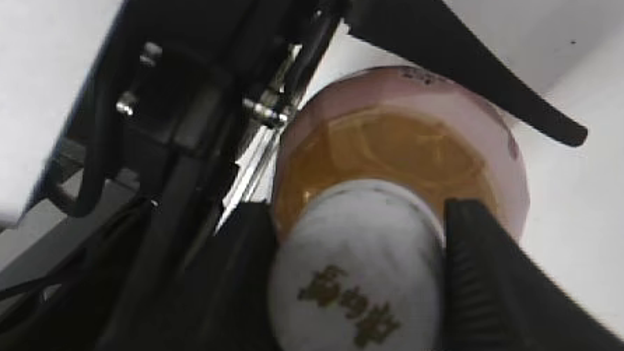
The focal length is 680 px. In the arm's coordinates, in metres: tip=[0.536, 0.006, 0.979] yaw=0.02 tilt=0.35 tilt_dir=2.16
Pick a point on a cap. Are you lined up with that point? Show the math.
Cap: pixel (353, 287)
Where the gripper would land: (360, 254)
Error right in the image ≈ 0.000 m
Error up in the image ≈ -0.002 m
Image right, in the arm's axes = (cos(yaw), sin(yaw)) = (cos(0.02), sin(0.02)) = (1.000, 0.020)
Image up, in the arm's axes = (-sin(yaw), cos(yaw)) = (-0.020, 1.000)
Move = error right × image right + error up × image up = 0.000 × (1.000, 0.020) + (-0.002) × (-0.020, 1.000) = (0.000, -0.002) m
New position = tip + move = (0.536, 0.006) + (0.000, -0.002) = (0.536, 0.004) m
Distance to move = √(0.000² + (-0.002)²) = 0.002 m
Lined up (within 0.02 m)? 0.002 < 0.02, so yes
